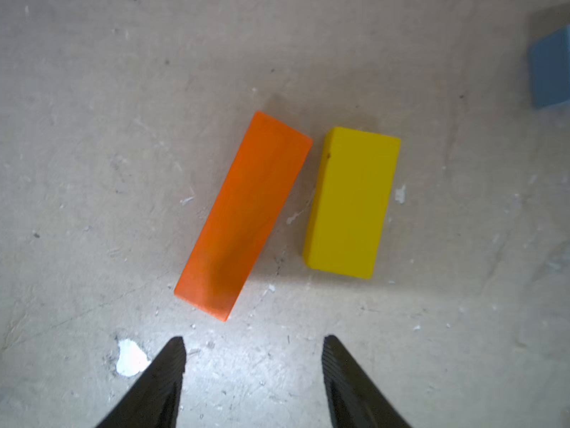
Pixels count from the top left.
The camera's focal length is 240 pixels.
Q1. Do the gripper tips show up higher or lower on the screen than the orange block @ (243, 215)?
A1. lower

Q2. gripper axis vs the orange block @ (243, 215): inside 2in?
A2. yes

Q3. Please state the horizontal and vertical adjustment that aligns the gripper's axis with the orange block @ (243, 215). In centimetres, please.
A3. 0.4cm left, 3.7cm up

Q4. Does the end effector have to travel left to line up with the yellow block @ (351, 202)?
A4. no

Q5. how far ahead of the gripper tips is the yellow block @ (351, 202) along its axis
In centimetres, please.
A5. 3.6cm

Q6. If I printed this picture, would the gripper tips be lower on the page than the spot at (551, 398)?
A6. no

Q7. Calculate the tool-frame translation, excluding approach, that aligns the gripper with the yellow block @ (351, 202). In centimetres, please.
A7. 4.4cm right, 4.4cm up

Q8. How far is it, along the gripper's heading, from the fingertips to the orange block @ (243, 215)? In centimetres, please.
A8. 3.6cm

